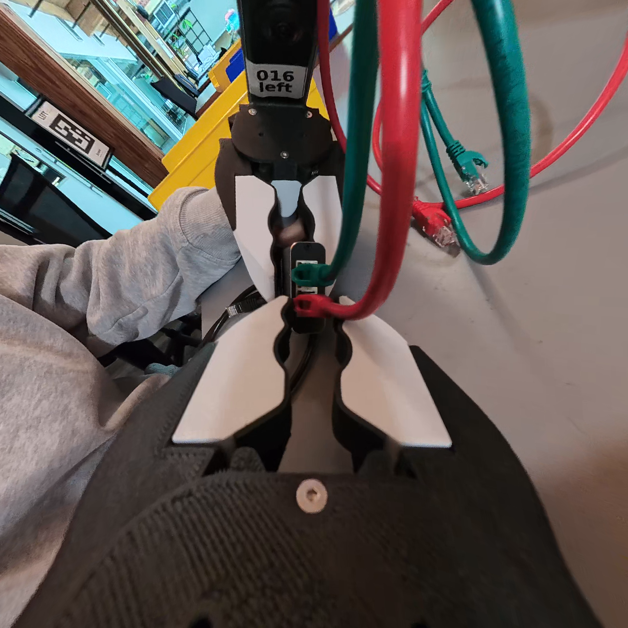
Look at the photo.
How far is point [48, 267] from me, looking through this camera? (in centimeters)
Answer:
around 33.8cm
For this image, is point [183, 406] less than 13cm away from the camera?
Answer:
yep
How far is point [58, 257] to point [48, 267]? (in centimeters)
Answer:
around 1.7cm
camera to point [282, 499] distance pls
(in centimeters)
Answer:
around 5.0cm
